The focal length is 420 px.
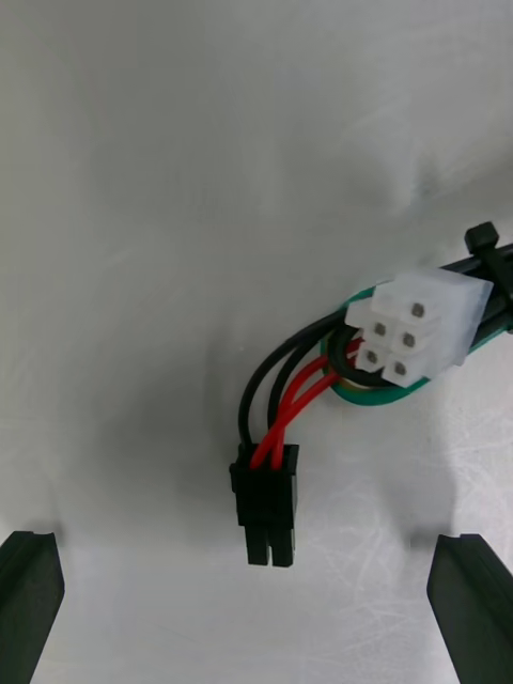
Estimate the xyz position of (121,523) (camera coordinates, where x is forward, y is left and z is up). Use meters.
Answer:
(0.107, 0.033, -0.046)

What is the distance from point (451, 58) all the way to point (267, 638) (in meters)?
0.15

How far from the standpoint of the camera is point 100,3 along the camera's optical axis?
0.07 m

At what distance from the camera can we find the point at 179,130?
7.9cm

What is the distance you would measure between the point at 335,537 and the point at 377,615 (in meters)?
0.03

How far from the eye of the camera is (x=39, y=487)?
10.3cm

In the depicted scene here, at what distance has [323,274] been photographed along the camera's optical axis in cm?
8.7

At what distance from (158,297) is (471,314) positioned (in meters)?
0.06

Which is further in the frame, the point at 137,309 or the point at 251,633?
the point at 251,633

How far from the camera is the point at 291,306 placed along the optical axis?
0.293ft

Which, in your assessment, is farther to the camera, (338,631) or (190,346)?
(338,631)

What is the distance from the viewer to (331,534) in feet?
0.36

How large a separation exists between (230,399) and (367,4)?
0.08 m

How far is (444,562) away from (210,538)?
0.06 m

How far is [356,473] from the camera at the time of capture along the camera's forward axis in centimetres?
10.3

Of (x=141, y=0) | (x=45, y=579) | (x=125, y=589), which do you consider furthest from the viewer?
(x=125, y=589)

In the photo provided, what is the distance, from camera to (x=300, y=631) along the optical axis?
0.389 feet

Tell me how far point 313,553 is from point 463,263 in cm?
8.1

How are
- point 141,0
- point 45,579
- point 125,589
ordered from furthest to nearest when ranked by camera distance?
point 125,589 → point 45,579 → point 141,0

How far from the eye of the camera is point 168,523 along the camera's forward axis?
0.11 meters

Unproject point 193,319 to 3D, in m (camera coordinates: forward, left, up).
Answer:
(0.090, 0.012, 0.005)

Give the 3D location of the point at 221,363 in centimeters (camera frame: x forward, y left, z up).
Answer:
(9.4, 0.6, -0.5)
